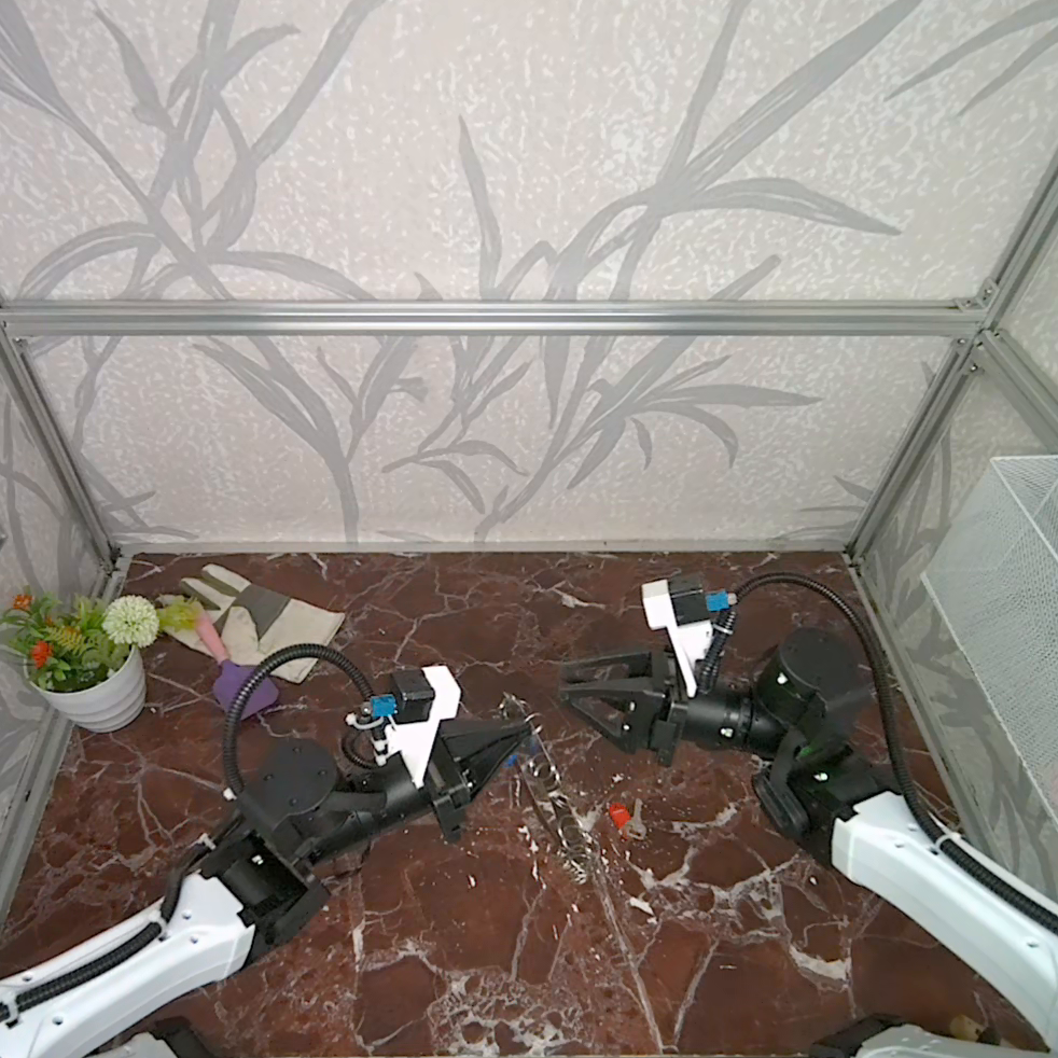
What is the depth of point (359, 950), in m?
0.855
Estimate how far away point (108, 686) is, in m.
0.945
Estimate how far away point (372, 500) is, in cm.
122.4
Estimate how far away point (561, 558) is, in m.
1.241
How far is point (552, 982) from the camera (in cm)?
83.4
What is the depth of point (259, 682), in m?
0.527
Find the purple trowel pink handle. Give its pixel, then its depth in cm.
(231, 678), 108.5 cm
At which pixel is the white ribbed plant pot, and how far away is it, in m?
(108, 706), 0.976 m
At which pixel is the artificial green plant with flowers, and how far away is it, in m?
(73, 643), 0.884 m
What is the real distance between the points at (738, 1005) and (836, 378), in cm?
79.7
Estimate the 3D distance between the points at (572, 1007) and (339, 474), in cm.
77.3
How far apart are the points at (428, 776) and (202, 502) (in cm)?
77.2
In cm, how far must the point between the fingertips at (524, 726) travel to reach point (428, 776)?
10.1
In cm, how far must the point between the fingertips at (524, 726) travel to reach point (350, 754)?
14.7
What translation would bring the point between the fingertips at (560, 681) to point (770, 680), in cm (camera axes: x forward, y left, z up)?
-8.3, -14.8, 0.7
